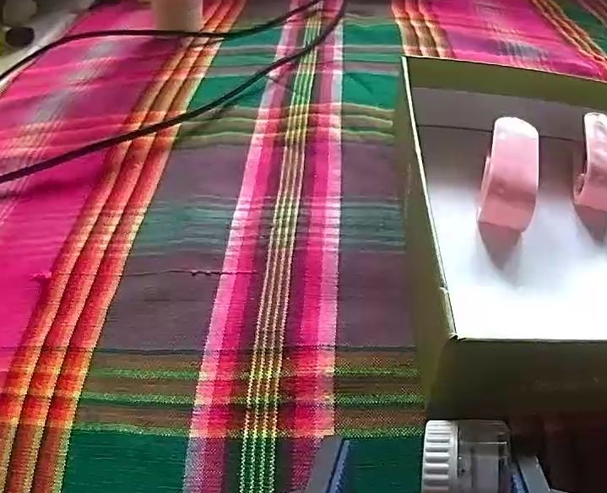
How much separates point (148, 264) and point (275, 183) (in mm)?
60

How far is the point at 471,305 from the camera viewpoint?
154mm

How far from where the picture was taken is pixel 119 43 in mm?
326

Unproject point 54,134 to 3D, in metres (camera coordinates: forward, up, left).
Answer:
(0.244, 0.060, 0.131)

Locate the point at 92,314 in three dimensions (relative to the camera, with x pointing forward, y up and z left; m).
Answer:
(0.163, -0.020, 0.071)

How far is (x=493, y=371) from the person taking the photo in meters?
0.109

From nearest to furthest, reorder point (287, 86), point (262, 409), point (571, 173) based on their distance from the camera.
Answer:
point (262, 409)
point (571, 173)
point (287, 86)

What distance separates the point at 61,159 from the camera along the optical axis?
216 millimetres

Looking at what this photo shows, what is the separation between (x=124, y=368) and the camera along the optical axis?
0.484ft

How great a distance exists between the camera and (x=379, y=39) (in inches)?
12.03

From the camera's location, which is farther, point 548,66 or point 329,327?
point 548,66

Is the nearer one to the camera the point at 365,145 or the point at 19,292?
the point at 19,292

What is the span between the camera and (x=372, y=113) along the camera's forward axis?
0.777 ft

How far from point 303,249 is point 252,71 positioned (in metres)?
0.144

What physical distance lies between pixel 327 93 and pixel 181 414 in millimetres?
173

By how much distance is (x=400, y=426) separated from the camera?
129 millimetres

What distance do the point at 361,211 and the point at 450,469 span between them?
4.30 inches

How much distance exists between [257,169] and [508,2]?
0.314 m

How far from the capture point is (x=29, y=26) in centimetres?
40.1

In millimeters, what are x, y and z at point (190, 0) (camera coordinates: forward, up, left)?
(310, 160, 81)

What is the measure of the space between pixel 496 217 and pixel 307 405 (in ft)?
0.297

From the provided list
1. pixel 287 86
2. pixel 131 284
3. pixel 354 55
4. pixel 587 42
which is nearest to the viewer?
pixel 131 284

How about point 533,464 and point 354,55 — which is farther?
point 354,55
